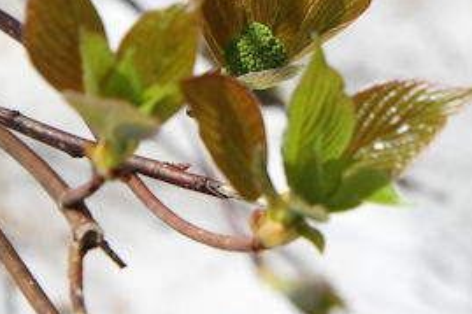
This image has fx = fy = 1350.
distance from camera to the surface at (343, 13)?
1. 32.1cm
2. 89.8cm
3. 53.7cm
1.
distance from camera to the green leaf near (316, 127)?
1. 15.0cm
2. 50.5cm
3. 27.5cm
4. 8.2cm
3.
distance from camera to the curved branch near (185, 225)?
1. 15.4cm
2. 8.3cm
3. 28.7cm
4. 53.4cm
3.
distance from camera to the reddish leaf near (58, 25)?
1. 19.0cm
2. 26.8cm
2.
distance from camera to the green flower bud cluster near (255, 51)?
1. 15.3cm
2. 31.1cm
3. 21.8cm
2.
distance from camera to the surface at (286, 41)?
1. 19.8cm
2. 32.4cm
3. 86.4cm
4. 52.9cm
2.
